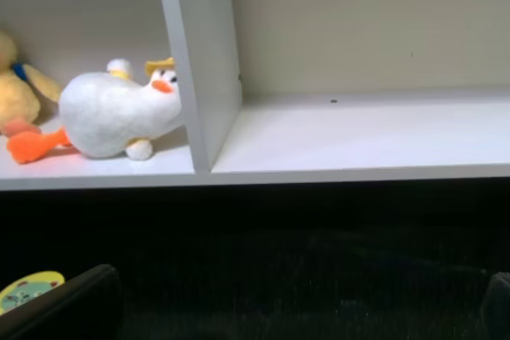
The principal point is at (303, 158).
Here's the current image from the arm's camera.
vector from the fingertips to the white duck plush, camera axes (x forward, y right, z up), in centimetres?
22.4, -15.9, 6.9

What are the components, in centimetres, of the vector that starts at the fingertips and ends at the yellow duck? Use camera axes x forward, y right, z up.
28.4, -30.7, 8.8

